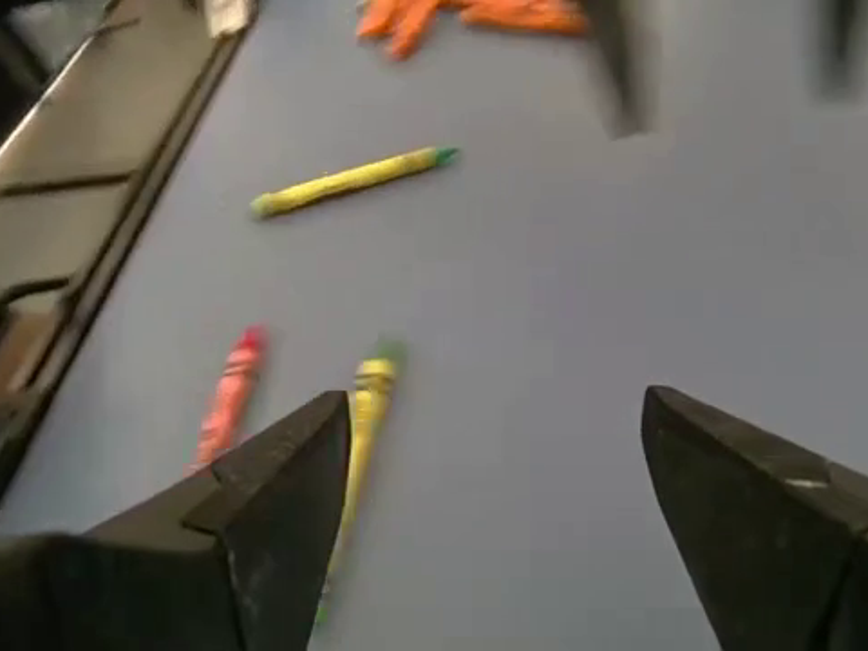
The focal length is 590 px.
Operator: If y increases upward from the bottom of the image, is the y of the yellow-green crayon at pixel (377, 373) minus the y of the yellow crayon at pixel (281, 201) positive or negative?
Robot: negative
Operator: If the robot grabbed the yellow-green crayon at pixel (377, 373) when it meant to grab the red crayon at pixel (239, 373), did it err to the right or left?
Robot: right
Operator: If detections are sorted by top-left-origin y in descending order, which comes first, the yellow crayon at pixel (281, 201) or the yellow-green crayon at pixel (377, 373)?
Robot: the yellow-green crayon
Operator: Suppose the yellow-green crayon at pixel (377, 373) is dragged straight away from the red crayon at pixel (239, 373). Which way does it move in the camera's view, left or right?
Robot: right
